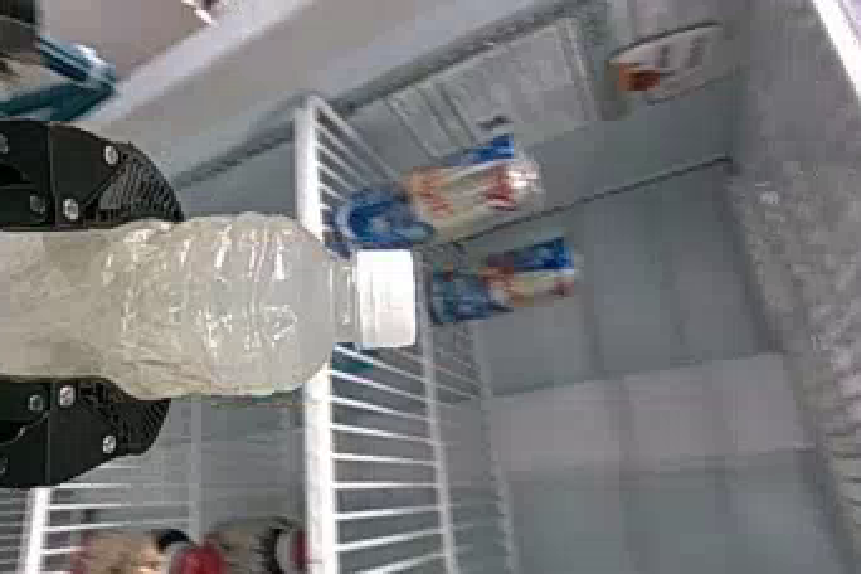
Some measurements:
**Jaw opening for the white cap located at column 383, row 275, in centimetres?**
Around 1.7 centimetres across.

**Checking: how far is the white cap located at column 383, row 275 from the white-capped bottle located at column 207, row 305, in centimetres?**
I get 5.1 centimetres.

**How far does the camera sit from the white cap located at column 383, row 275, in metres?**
About 0.161 metres from the camera.

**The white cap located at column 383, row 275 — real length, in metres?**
I make the white cap located at column 383, row 275 about 0.028 metres.

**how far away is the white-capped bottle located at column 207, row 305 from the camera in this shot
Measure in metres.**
About 0.145 metres from the camera.

